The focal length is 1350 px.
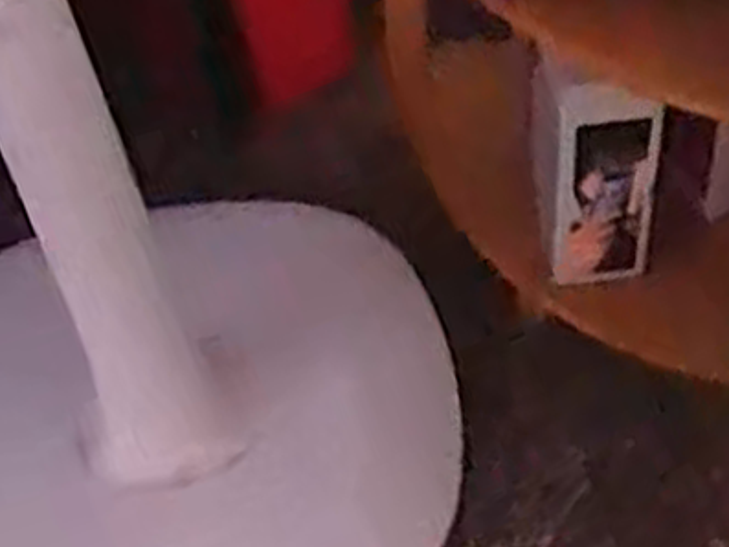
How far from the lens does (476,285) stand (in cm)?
113.1

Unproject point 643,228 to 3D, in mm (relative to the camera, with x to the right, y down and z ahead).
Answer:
(198, -32, 940)

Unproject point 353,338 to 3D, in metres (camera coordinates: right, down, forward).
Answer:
(-0.006, 0.051, 1.066)

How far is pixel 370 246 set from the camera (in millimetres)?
1045

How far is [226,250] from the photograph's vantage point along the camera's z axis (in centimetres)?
103.9

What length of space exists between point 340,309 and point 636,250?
0.238m

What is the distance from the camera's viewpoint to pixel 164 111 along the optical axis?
4.389 feet

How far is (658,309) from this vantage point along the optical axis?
1.078 meters

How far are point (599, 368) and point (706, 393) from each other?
8.1cm

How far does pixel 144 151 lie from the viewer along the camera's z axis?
4.381 ft

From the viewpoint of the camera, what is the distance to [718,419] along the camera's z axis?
3.047 feet

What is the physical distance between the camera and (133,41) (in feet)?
4.285

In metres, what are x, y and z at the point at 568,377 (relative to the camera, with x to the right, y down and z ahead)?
(0.149, 0.076, 0.980)

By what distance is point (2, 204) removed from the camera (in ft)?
4.032
